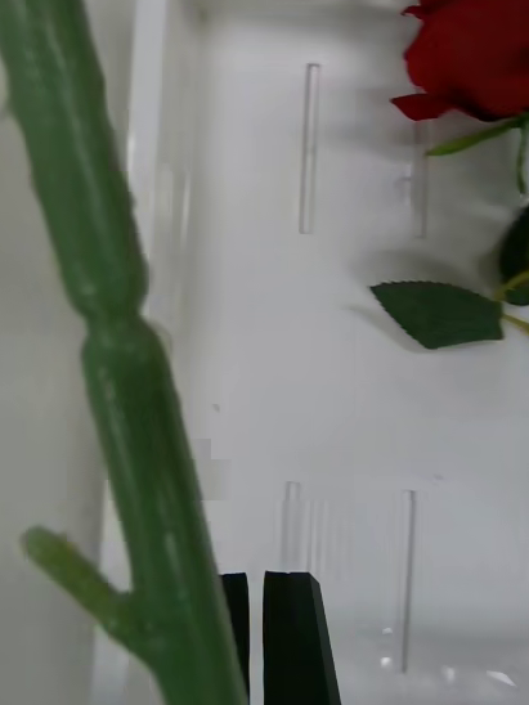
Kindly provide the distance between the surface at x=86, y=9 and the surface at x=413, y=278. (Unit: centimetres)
19.3 centimetres
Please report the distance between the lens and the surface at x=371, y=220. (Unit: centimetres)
21.5 centimetres
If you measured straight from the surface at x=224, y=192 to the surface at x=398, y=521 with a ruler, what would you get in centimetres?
15.8 centimetres
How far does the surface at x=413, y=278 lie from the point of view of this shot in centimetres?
21.5 centimetres
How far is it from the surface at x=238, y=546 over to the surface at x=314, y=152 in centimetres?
17.2 centimetres
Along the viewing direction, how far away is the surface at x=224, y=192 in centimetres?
21.8 centimetres
